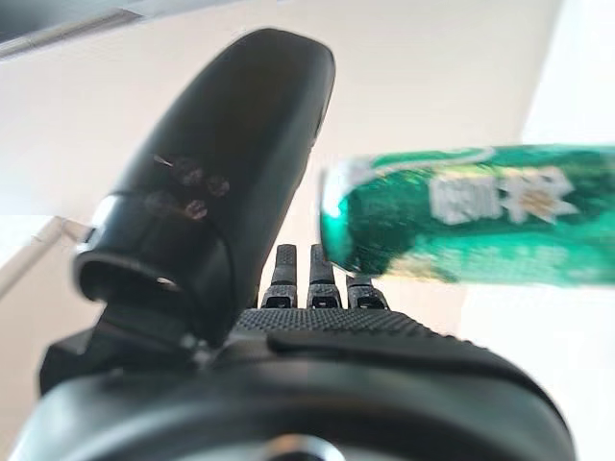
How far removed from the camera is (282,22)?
0.264 metres

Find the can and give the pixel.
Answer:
(479, 216)

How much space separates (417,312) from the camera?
497 millimetres

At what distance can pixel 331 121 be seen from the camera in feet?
1.022
